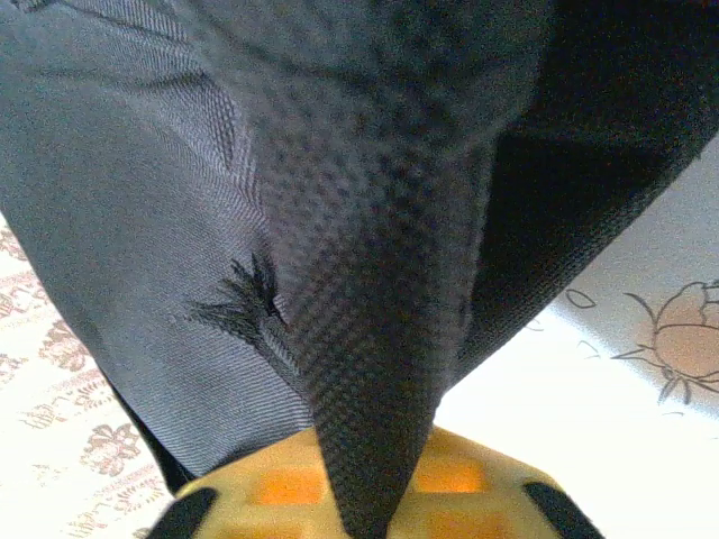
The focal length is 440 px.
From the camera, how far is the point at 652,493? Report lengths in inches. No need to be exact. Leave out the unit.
3
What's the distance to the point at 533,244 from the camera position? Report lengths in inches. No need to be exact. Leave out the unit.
3
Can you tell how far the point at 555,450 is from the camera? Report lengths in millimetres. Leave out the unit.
107
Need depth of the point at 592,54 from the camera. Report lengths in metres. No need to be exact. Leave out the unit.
0.06
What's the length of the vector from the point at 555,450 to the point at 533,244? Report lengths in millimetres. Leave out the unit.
60
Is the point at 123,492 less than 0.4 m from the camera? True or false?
False.
